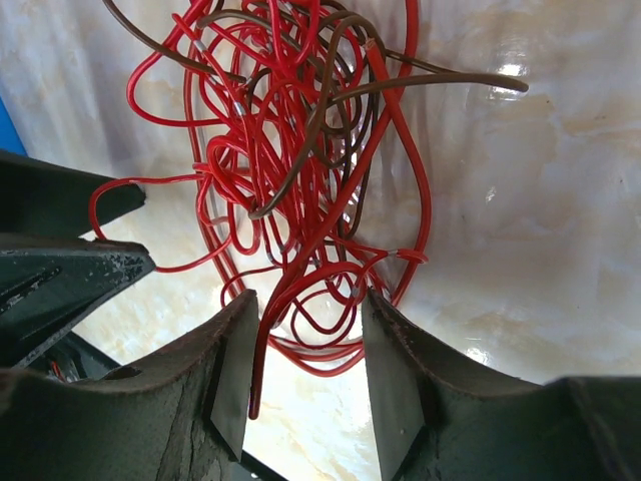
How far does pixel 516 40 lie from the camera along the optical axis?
10.0cm

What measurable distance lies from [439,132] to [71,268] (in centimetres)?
14.8

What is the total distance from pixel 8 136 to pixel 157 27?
0.734ft

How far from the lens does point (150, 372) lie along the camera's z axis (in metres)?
0.074

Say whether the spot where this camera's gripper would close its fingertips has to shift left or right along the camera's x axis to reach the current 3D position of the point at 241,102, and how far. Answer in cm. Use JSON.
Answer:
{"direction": "left", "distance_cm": 2.6}

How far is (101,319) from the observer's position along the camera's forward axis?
0.367m

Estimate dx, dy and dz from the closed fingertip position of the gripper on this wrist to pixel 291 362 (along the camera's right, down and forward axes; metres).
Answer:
(-0.012, 0.044, 0.064)

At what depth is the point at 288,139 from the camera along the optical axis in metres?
0.138

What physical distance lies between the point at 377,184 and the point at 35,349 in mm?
153

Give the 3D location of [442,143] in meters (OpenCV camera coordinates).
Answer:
(0.038, -0.031, 0.121)

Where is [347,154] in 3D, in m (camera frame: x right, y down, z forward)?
(0.009, -0.030, 0.131)

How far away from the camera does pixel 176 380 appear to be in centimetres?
6.6

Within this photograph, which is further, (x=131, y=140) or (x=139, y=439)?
(x=131, y=140)

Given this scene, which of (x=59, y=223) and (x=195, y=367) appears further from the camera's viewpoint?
(x=59, y=223)

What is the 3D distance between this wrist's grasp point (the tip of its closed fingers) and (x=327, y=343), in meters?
0.048

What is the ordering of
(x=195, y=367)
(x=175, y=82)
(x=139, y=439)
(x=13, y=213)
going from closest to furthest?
(x=139, y=439) → (x=195, y=367) → (x=175, y=82) → (x=13, y=213)

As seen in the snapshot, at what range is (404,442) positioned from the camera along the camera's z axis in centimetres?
8.0

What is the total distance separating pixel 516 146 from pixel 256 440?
25.4 cm

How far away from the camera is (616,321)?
11.1cm

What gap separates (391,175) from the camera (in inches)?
5.33

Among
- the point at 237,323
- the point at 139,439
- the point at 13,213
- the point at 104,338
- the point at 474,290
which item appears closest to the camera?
the point at 139,439

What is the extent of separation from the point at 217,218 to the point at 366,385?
0.110 metres

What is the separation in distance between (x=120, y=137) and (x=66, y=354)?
34.8cm

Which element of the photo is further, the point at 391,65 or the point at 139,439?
the point at 391,65

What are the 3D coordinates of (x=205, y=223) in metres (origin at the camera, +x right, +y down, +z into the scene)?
(-0.060, -0.010, 0.206)

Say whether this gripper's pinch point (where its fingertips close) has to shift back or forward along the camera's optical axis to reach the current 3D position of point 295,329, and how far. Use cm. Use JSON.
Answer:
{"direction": "forward", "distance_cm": 4.9}

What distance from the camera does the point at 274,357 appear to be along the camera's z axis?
0.220 meters
